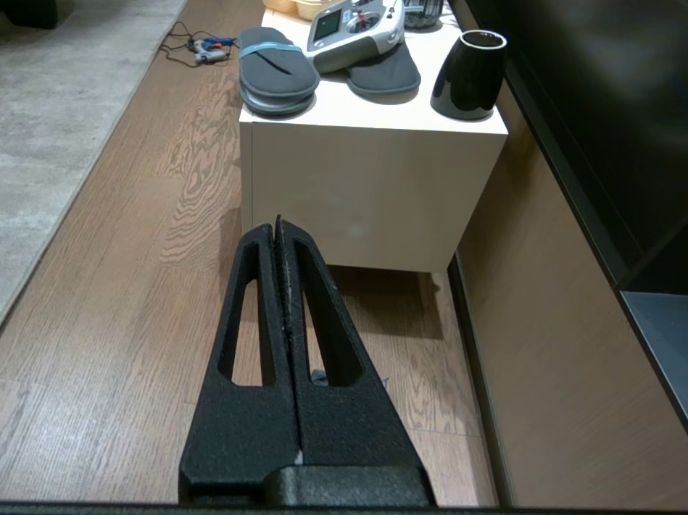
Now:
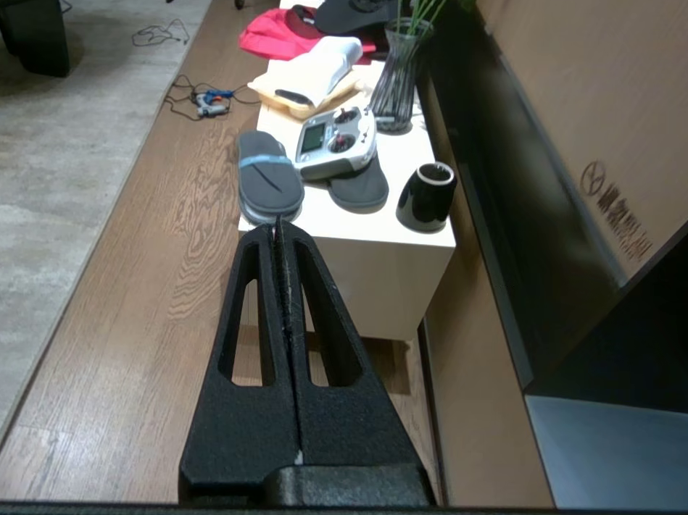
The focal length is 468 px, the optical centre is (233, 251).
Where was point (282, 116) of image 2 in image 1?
[290, 19]
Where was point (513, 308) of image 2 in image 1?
[587, 199]
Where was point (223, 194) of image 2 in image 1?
[223, 136]
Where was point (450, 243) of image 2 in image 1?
[501, 130]
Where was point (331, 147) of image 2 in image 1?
[350, 29]
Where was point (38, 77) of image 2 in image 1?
[23, 30]
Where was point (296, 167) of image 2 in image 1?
[308, 56]
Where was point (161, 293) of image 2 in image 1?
[153, 236]
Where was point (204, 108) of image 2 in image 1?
[202, 54]
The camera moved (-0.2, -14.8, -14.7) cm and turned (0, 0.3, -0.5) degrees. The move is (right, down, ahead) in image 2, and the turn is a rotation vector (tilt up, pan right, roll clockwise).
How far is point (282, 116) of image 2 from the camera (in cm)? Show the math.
In image 1: (290, 19)
Lens distortion: small
With the camera's turn undone = (290, 19) rotated by (0, -0.3, 0.5) degrees = (290, 20)
Disparity in y = 20 − 116 = -96 px
Pixels from centre = 20 − 251 = -231 px
Depth = (focal length × move down − pixels from centre × move ahead) ÷ disparity = (468 × (-14.8) − (-231) × (-14.7)) ÷ (-96) = (-6926.4 − 3395.7) ÷ (-96) = -10322.1 ÷ (-96) = 107.5 cm
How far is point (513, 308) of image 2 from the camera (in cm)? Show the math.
In image 1: (587, 199)
Lens distortion: too large to triangulate
Depth ≈ 70.7 cm
